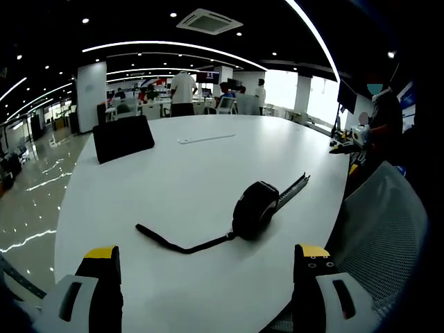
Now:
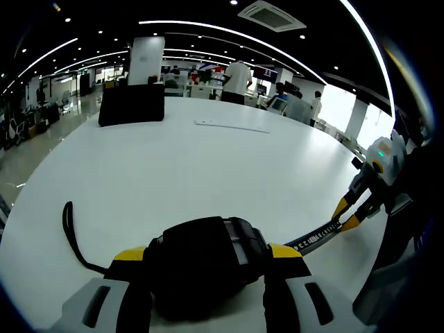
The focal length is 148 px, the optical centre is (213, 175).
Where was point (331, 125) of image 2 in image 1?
[279, 106]
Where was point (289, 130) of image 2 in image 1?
[247, 127]
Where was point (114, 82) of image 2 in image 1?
[62, 118]
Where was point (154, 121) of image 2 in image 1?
[147, 149]
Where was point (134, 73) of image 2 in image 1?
[82, 105]
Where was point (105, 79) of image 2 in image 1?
[53, 117]
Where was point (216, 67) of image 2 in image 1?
[157, 80]
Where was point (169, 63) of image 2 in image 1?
[112, 87]
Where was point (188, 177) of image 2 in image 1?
[208, 181]
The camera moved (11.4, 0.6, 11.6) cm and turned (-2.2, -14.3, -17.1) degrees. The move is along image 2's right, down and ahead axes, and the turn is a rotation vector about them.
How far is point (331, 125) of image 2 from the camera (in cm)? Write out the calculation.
Same point in image 1: (279, 106)
Lens distortion: too large to triangulate
Depth by eye ≈ 396.2 cm
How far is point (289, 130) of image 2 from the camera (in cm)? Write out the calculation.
Same point in image 1: (247, 127)
Lens distortion: too large to triangulate
Depth by eye ≈ 67.0 cm
